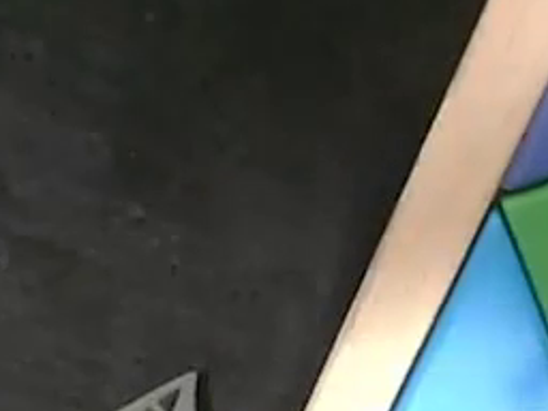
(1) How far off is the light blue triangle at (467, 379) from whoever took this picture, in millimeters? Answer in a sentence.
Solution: From the lens, the light blue triangle at (467, 379) is about 136 mm away.
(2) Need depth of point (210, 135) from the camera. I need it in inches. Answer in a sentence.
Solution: Measured from the camera, point (210, 135) is 5.2 in away.
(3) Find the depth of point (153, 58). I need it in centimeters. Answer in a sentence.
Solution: From the viewpoint of this photo, point (153, 58) is 13.0 cm away.
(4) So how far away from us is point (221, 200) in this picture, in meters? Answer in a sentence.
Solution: From the viewpoint of this photo, point (221, 200) is 0.134 m away.
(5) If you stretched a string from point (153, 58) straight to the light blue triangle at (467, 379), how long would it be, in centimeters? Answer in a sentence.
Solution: The estimated distance from the light blue triangle at (467, 379) to point (153, 58) is 6.2 cm.
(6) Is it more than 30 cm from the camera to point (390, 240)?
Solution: No
